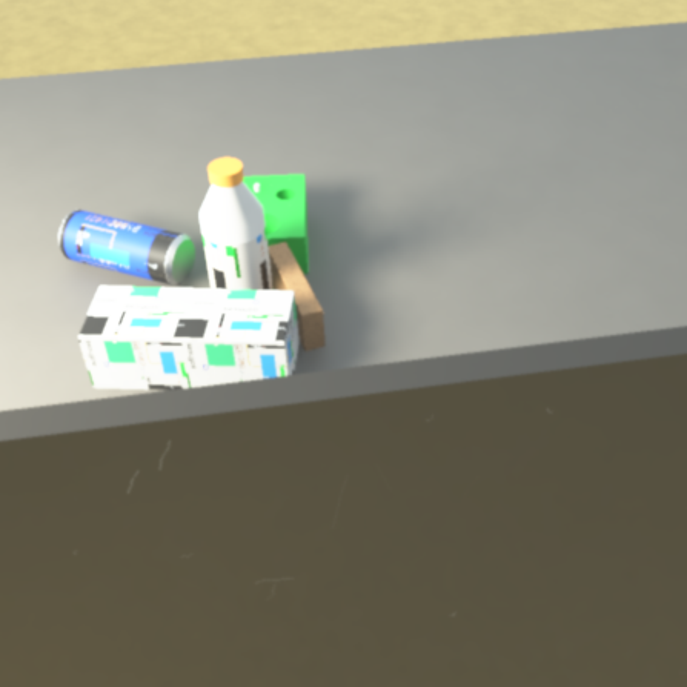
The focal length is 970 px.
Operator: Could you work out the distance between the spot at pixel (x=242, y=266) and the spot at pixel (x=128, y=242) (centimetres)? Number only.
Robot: 14.4
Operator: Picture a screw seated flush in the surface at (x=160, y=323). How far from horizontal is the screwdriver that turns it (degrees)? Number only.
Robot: 90
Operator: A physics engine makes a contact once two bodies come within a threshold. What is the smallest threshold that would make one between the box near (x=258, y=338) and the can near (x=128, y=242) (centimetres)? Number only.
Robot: 6.4
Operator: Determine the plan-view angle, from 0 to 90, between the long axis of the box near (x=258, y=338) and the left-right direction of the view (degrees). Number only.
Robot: 5
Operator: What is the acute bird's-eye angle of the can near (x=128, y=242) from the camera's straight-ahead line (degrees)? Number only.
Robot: 65
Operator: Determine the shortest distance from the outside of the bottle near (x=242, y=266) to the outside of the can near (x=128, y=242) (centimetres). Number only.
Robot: 4.3
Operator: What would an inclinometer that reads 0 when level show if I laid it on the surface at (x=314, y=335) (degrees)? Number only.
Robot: 90
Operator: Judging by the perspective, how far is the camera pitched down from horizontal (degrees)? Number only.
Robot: 42
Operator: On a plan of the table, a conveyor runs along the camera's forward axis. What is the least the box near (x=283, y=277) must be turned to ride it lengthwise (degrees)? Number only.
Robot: 18
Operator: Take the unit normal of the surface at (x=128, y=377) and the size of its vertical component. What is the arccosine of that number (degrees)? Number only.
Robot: 90
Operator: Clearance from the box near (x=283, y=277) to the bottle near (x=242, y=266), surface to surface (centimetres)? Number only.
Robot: 0.5
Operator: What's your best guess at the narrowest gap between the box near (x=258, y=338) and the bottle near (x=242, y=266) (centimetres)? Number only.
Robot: 2.4
